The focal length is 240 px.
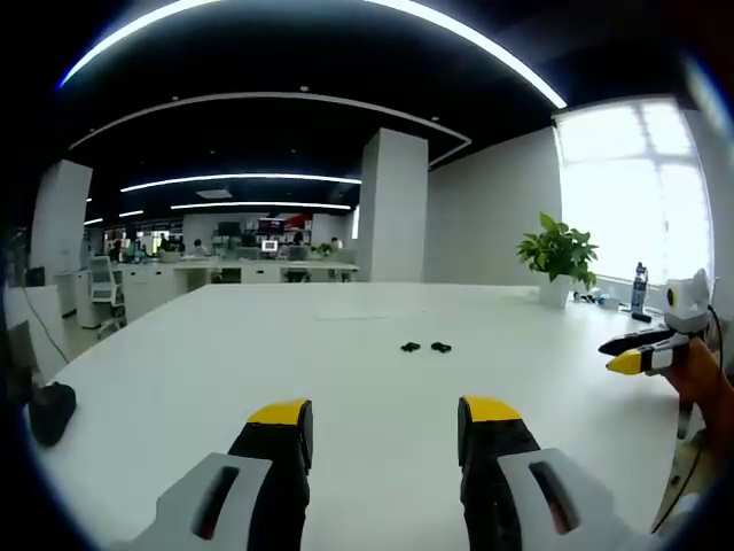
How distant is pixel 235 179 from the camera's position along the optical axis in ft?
13.081

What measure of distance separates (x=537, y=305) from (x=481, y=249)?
2228mm

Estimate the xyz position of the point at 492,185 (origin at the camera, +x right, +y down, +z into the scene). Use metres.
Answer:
(1.412, -1.259, 2.552)

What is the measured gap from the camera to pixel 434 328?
478 millimetres

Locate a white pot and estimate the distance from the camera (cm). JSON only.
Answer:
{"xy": [554, 292], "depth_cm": 74.8}

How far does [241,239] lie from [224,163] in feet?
5.208

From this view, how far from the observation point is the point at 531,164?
2.012 metres

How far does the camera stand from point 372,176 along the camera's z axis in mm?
2576

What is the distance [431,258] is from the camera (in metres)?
3.712

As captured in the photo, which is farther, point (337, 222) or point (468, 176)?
point (337, 222)

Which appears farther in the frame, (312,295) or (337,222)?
(337,222)

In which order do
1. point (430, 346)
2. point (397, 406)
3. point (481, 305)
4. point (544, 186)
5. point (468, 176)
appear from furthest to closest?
point (468, 176) > point (544, 186) > point (481, 305) > point (430, 346) > point (397, 406)

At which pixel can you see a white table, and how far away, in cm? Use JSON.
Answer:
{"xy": [345, 436], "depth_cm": 17.1}

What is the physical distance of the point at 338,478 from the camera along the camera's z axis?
126 mm

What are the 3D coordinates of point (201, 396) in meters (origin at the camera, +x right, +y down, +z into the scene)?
(-0.182, 0.112, 0.183)

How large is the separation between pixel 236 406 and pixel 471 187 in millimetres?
3341

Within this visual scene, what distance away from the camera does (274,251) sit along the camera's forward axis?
375.5cm

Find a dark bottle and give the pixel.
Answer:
(638, 288)

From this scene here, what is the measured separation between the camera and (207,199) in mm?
4340

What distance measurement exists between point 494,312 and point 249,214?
5.648 m
